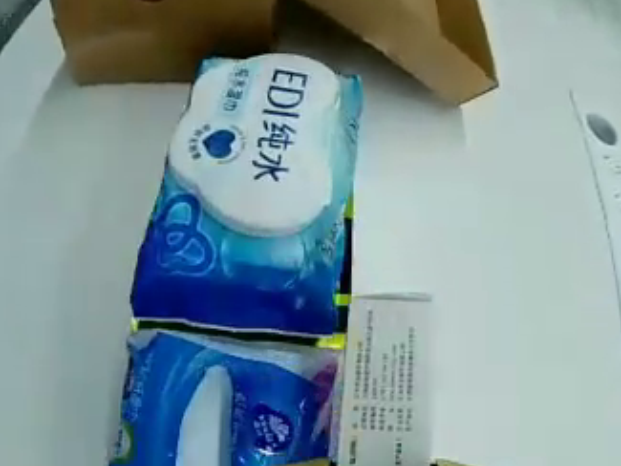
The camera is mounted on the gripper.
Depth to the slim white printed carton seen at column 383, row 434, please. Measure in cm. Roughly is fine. 10 centimeters
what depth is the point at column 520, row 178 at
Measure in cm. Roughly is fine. 27 centimeters
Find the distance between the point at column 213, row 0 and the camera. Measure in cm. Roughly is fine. 20 centimeters
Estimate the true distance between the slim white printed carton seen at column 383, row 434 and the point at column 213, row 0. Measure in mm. 231 millimeters
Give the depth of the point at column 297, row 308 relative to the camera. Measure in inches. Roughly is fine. 7 inches
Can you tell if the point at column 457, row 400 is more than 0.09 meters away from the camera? yep
